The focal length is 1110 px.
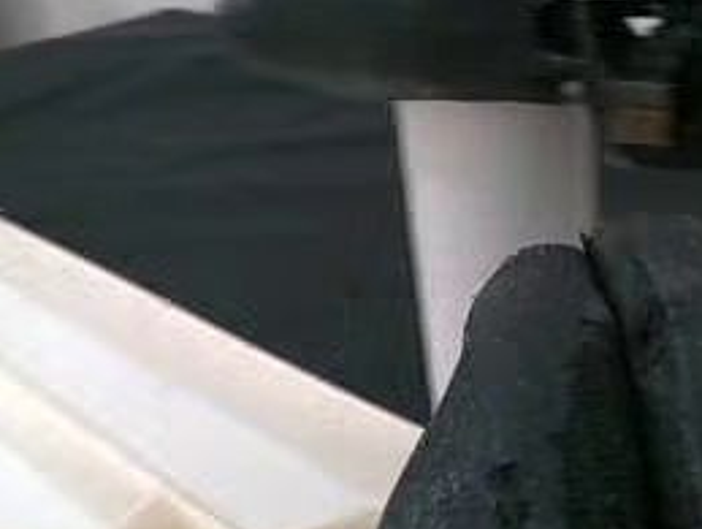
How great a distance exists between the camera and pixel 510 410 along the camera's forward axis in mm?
68

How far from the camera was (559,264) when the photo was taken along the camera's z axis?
0.087 m

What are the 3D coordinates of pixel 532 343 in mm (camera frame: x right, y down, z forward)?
(12, 5, 73)

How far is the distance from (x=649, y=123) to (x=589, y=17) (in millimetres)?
19

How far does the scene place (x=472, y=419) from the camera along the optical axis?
6.9 cm

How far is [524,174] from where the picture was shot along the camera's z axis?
0.184 meters

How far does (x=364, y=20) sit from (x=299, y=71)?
14 millimetres

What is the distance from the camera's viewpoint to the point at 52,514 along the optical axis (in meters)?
0.295

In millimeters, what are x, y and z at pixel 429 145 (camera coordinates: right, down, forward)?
(13, -19, 185)

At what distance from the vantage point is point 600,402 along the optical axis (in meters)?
0.068

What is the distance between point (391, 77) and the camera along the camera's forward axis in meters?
0.168

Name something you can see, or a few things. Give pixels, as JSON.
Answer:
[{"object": "leg", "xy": [489, 250]}]

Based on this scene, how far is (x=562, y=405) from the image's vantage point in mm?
67

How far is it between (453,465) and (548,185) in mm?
127

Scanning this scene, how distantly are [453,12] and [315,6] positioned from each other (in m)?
0.021
